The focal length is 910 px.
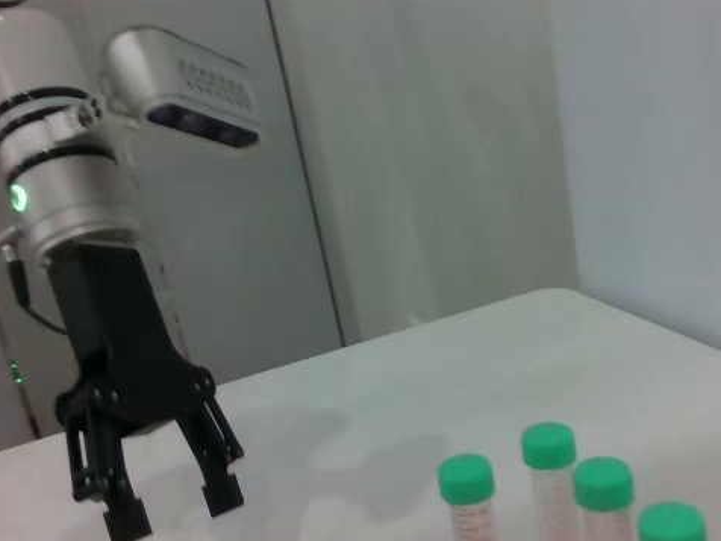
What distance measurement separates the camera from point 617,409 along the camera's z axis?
66.2 centimetres

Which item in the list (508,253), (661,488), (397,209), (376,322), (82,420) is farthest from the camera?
(376,322)

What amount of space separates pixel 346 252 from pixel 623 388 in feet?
4.626

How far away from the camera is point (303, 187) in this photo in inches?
86.68

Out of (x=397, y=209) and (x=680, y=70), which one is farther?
(x=397, y=209)

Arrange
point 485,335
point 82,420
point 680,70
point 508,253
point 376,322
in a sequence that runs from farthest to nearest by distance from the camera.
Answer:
point 376,322, point 508,253, point 485,335, point 680,70, point 82,420

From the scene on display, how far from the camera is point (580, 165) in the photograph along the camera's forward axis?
85.7 centimetres

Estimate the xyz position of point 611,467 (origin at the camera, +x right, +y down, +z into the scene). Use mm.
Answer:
(94, 74, 340)

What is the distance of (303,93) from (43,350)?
0.822 m

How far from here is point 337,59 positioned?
1775 millimetres

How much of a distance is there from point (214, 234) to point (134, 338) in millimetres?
1727

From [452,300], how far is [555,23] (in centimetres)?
80.5

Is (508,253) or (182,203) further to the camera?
(182,203)

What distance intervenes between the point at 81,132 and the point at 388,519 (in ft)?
0.957

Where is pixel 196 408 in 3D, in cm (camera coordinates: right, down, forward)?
(-8.6, 7.2, 48.5)

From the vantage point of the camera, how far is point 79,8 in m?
1.964

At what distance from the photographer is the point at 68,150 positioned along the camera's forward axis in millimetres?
477

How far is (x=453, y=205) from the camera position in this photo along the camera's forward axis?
1469 millimetres

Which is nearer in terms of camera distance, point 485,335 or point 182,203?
point 485,335

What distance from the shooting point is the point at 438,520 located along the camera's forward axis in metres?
0.561

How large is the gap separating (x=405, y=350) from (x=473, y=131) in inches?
23.06

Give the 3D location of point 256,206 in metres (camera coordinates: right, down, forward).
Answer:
(-0.244, -0.150, 2.184)

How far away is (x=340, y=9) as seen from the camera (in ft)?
5.540
